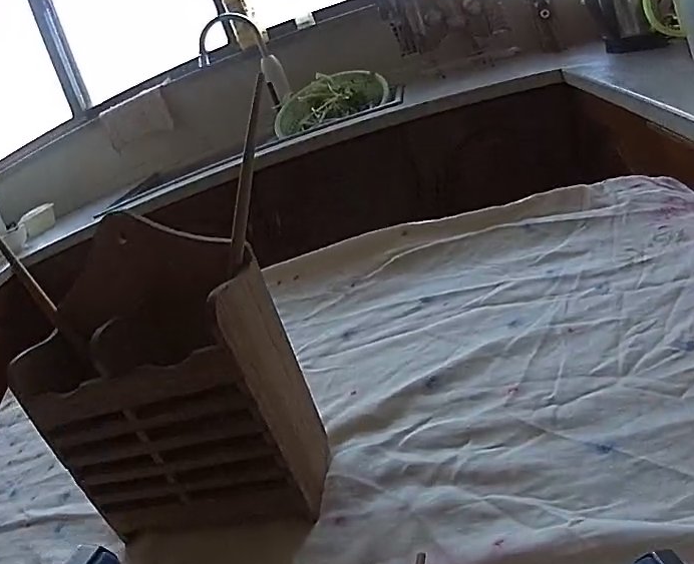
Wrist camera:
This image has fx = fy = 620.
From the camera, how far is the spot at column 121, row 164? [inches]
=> Depth: 75.0 in.
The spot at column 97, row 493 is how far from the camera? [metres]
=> About 0.339 m from the camera.
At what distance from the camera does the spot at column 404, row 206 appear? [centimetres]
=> 133.6 cm from the camera.
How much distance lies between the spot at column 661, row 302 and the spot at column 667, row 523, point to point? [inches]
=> roughly 7.9 in
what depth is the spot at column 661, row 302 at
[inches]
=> 15.4 in.
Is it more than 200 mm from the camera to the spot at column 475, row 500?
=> Yes.
